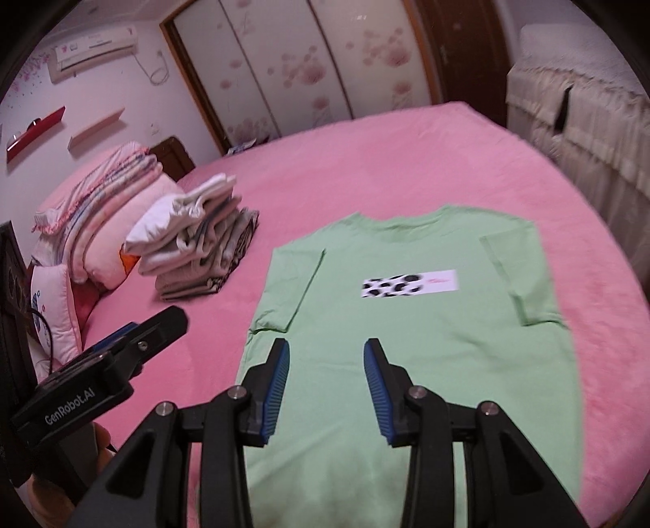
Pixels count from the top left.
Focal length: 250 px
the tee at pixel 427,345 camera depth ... 0.279 m
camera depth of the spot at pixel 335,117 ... 1.839 m
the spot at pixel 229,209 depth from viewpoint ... 0.544 m
